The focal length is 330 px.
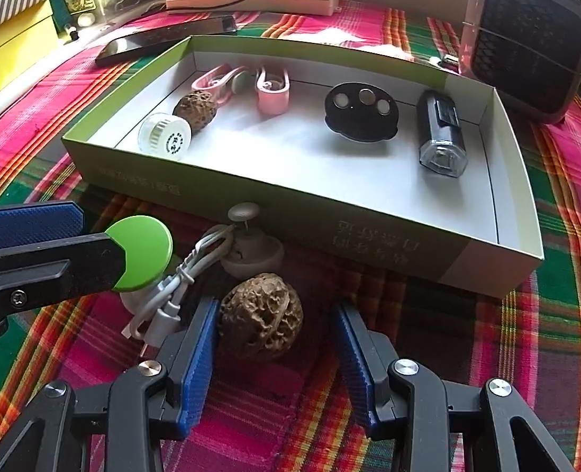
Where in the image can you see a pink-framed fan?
[529,48]

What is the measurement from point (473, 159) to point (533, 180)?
0.054 m

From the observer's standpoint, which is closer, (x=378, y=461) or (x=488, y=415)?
(x=488, y=415)

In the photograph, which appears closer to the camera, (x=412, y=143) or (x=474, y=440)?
(x=474, y=440)

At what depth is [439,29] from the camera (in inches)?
14.11

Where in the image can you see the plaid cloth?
(566, 292)

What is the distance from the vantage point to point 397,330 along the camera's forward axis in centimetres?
12.5

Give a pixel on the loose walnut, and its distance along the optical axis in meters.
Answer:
(262,320), 0.105 meters

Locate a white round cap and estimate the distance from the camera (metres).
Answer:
[165,136], 0.159 metres

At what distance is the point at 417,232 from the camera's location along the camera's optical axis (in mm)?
113

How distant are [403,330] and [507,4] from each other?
256 mm

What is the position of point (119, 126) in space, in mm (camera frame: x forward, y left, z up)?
(184, 111, 71)

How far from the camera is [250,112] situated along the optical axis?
0.206m

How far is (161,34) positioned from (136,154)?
266mm

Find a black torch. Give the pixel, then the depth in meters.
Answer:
(440, 130), 0.167 meters

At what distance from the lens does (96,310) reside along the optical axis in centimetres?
12.7

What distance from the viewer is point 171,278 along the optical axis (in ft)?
0.388

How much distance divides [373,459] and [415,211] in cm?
11.7

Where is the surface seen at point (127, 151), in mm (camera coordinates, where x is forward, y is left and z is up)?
(130, 73, 38)

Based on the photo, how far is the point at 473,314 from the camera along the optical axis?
0.419ft

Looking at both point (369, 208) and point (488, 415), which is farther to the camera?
point (369, 208)

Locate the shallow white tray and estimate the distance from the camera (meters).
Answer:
(513, 207), 0.137 meters

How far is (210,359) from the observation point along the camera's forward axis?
0.326 ft
